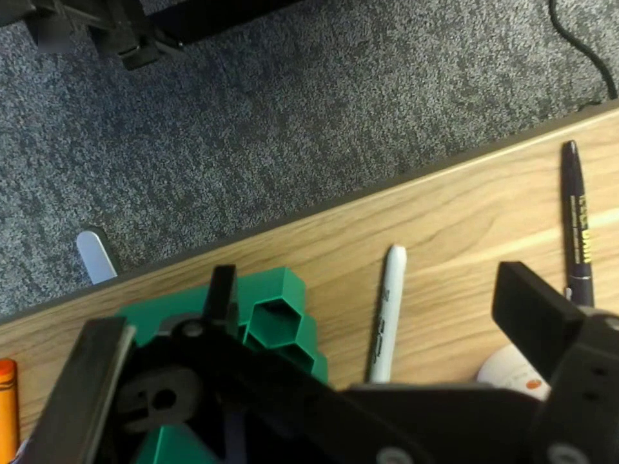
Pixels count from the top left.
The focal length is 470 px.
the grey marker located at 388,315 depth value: 28.2 centimeters
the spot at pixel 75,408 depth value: 8.4 centimeters
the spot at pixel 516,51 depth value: 97.1 centimeters
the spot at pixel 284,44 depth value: 95.8 centimeters
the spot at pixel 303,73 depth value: 97.5 centimeters
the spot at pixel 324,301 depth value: 28.8 centimeters
